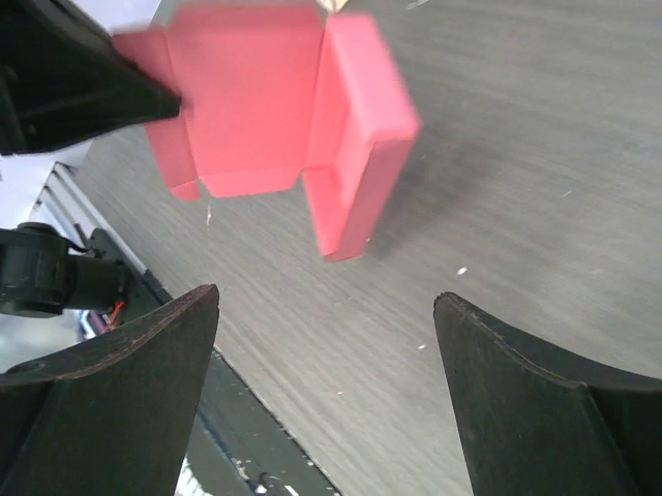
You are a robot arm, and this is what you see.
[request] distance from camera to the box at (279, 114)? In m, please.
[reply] Approximately 0.246 m
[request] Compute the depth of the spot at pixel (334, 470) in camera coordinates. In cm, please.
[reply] Approximately 31.0 cm
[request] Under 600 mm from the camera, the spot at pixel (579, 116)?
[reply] Yes
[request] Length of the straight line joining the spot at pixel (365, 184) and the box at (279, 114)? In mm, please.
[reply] Approximately 82 mm
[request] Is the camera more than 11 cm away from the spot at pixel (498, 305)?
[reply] Yes
